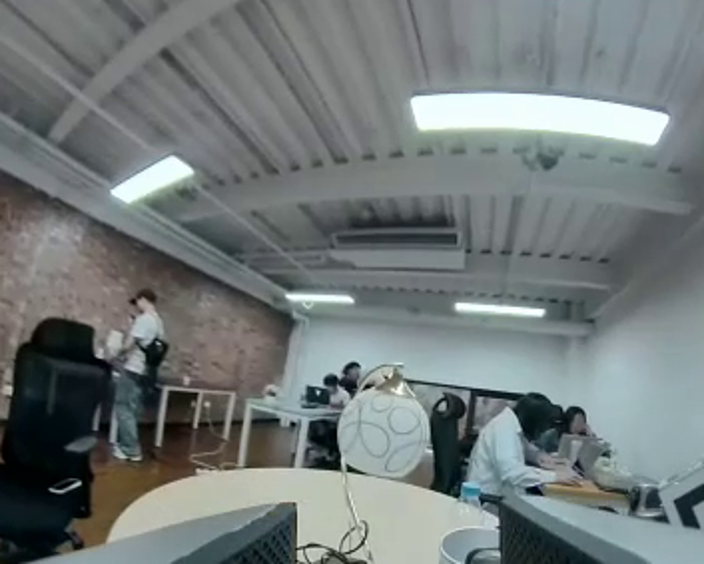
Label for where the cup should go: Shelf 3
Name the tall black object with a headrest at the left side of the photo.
An office chair.

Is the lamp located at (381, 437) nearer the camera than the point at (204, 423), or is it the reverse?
lamp located at (381, 437)

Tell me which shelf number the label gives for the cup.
The label gives shelf 3 for the cup.

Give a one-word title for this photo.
Office

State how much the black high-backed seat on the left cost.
Can't tell from the photo.

